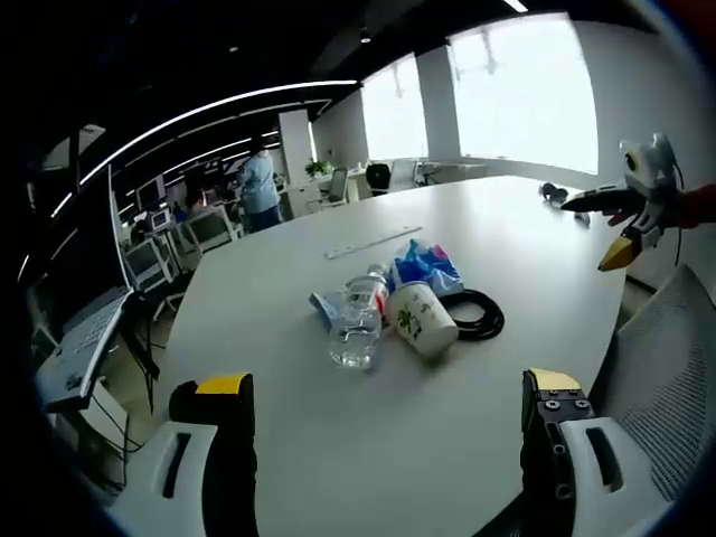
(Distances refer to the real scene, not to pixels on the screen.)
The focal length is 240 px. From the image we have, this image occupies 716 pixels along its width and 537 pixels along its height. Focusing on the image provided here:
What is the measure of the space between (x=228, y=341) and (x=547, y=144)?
273.7 centimetres

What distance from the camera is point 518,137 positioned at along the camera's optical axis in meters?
1.891

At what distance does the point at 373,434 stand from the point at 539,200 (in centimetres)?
115.9

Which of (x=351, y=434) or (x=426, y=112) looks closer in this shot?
(x=351, y=434)

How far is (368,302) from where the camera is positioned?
29.7 cm

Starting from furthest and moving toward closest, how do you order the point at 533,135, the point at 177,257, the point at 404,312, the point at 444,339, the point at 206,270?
1. the point at 177,257
2. the point at 533,135
3. the point at 206,270
4. the point at 404,312
5. the point at 444,339

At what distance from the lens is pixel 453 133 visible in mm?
2515

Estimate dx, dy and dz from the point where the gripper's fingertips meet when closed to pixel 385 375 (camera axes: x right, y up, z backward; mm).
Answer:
(9, -67, -138)

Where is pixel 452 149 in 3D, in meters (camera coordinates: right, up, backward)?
(0.930, 1.623, -2.642)

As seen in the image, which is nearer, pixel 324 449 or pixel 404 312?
pixel 324 449

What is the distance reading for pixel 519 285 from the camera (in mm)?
374

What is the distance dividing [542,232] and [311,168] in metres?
3.571

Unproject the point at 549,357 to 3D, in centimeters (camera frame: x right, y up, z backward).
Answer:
(21.6, -10.4, -23.1)

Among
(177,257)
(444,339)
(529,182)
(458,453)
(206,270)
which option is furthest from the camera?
(177,257)

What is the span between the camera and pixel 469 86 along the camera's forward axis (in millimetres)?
2012

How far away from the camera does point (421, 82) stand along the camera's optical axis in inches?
96.73

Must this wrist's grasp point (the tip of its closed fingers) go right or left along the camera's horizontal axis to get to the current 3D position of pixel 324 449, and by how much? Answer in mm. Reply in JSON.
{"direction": "left", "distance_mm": 52}

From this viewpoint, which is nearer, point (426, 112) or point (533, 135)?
point (533, 135)

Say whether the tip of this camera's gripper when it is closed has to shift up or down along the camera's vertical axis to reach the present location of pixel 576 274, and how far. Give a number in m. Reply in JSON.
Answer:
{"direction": "up", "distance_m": 0.052}

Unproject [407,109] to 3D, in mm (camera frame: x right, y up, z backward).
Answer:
(421, 2547, -2962)

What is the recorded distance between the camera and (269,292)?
47.1 centimetres

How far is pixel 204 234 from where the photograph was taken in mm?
1879

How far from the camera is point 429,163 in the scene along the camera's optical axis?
2.794m

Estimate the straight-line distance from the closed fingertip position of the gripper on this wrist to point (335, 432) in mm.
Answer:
141

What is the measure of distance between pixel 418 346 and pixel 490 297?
0.585 feet

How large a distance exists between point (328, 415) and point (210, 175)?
3495mm

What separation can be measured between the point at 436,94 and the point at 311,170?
2211 mm
